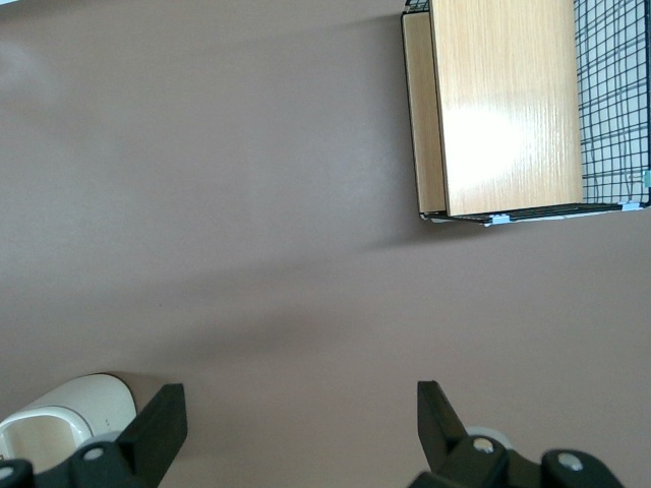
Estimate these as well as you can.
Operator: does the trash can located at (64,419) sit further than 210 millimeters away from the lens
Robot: Yes.
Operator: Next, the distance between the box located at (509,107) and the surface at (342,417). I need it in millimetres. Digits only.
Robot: 510
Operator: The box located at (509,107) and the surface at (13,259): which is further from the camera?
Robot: surface at (13,259)
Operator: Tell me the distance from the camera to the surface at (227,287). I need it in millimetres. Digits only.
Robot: 613
